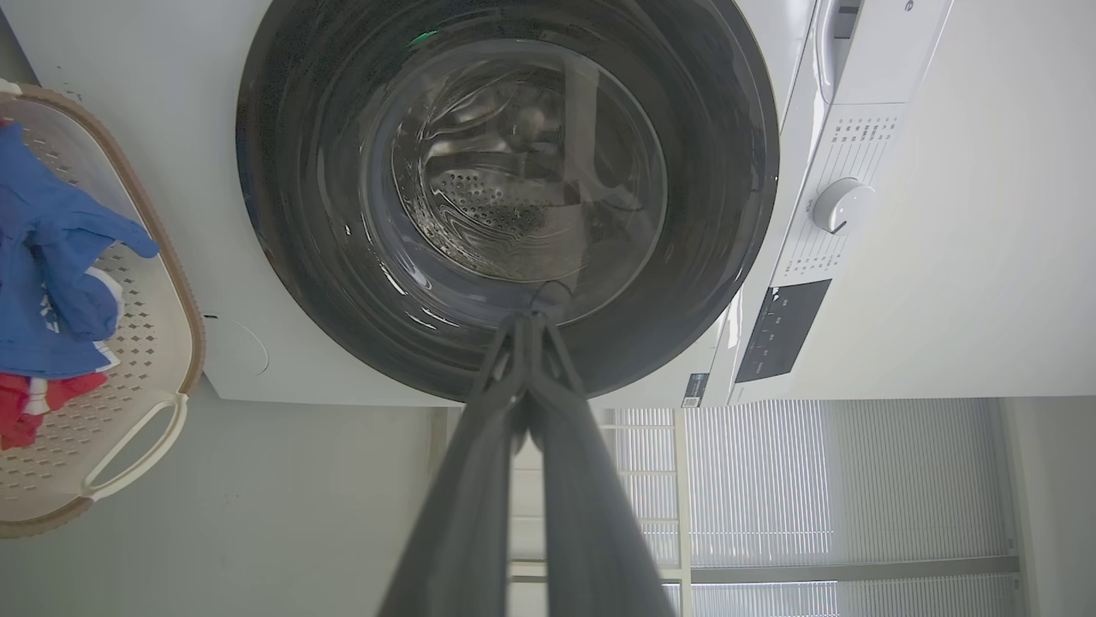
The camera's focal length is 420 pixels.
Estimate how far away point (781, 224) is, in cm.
44.6
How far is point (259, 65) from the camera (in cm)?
32.7
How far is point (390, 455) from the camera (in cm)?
132.5
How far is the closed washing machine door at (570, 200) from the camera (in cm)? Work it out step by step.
Real size: about 48.4 cm
Opposite edges: (250, 200), (773, 200)
Size in the image = 773 - 250 = 523 px
Distance from the camera = focal length * real size / size in the image = 420 * 48.4 / 523 = 38.9 cm
